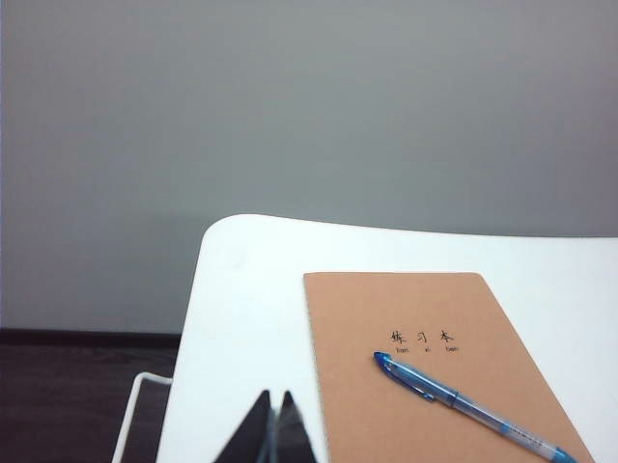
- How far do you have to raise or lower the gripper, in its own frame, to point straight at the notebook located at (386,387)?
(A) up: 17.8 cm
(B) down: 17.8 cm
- (B)
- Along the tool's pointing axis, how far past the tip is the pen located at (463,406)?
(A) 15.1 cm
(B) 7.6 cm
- (A)
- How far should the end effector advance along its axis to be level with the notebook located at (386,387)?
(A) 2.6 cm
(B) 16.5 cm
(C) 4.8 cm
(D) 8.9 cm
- (B)
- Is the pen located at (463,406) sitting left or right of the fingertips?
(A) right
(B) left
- (A)
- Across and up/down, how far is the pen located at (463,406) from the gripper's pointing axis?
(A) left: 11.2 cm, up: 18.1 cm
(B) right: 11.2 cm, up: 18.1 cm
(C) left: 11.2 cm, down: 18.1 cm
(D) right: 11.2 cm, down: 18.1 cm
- (D)
